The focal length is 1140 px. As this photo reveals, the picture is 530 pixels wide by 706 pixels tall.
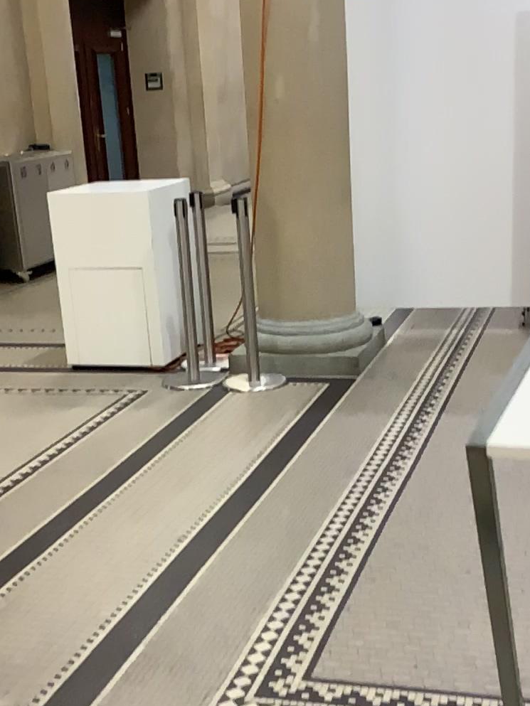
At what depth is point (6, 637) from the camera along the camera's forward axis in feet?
10.6

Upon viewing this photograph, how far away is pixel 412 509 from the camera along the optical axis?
402cm

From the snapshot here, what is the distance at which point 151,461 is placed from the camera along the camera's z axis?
470 cm

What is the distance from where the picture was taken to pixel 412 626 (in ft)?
10.4

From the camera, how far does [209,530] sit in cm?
394

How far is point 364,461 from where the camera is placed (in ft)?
14.8
